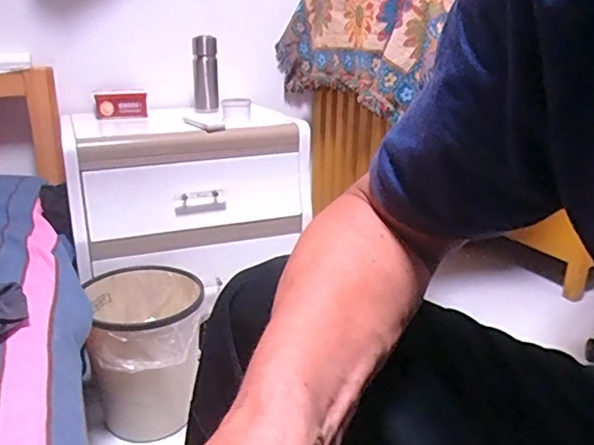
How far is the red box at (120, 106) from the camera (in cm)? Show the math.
Endpoints: (95, 105), (147, 103)
Physical size ≈ 12.0 cm
Size in the image = sqrt((147 - 95)^2 + (105 - 103)^2) = 52 px
Focal length ≈ 530 px
Depth = focal length * physical size / size in the image = 530 * 12.0 / 52 = 122.3 cm
